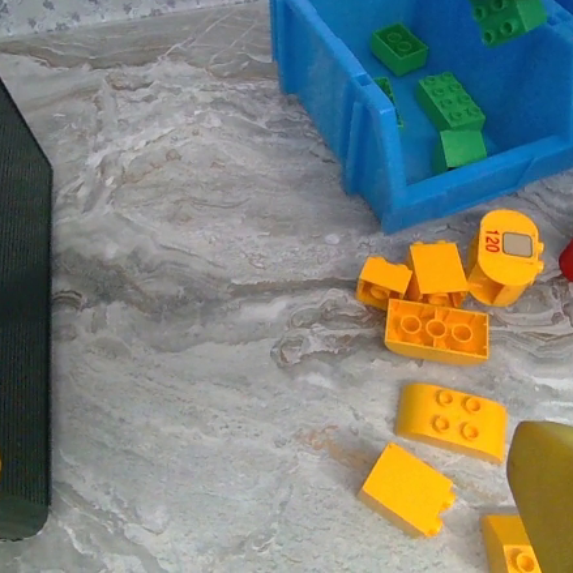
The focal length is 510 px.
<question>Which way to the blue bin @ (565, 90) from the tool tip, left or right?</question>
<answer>Right</answer>
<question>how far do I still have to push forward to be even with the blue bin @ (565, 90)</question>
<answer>About 29.6 cm</answer>
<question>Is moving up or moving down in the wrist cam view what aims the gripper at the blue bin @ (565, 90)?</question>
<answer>Up</answer>
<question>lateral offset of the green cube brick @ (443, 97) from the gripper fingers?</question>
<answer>16.9 cm to the right</answer>
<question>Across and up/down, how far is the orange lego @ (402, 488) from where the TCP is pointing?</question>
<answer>8.4 cm to the right, 15.8 cm down</answer>
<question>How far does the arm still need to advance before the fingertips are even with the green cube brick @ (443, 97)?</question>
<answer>About 39.4 cm</answer>
